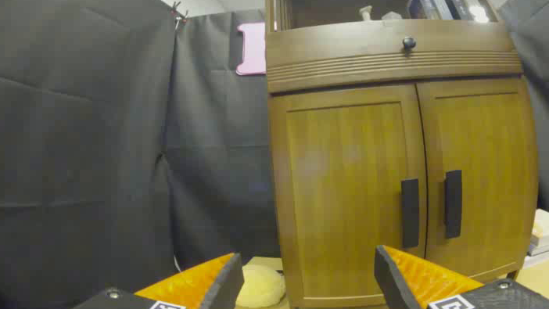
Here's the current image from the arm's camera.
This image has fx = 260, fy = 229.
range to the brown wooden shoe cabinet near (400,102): 34.0 centimeters
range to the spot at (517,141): 27.3 centimeters
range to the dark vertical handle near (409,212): 32.4 centimeters
